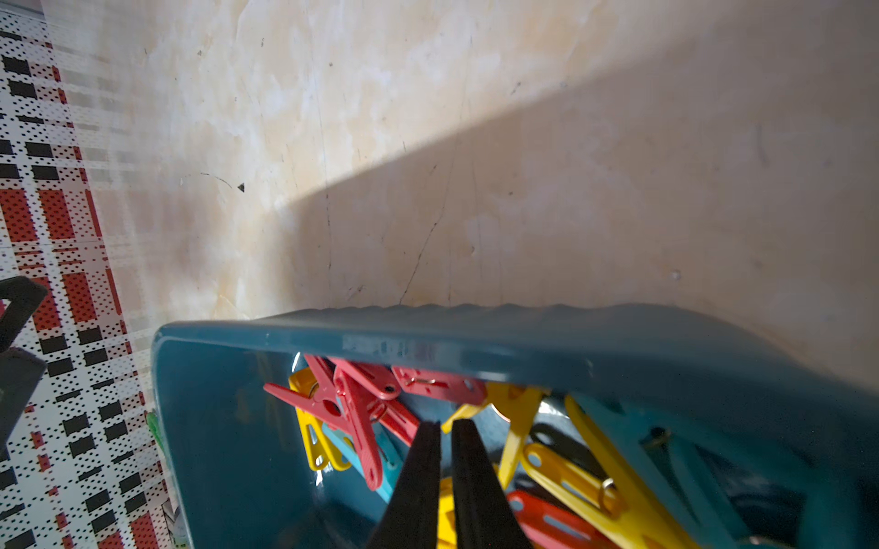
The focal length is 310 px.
Query: If the yellow A-shaped plastic clothespin near column 322, row 452 stays put, does the red clothespin near column 535, row 509 need a nudge closer to the camera or farther from the camera to meet it?
[A] closer
[B] farther
Result: B
Query: Choose right or left: where is the red clothespin near column 535, row 509 relative to the yellow A-shaped plastic clothespin near column 322, row 452 in the photo?
[A] left
[B] right
Result: B
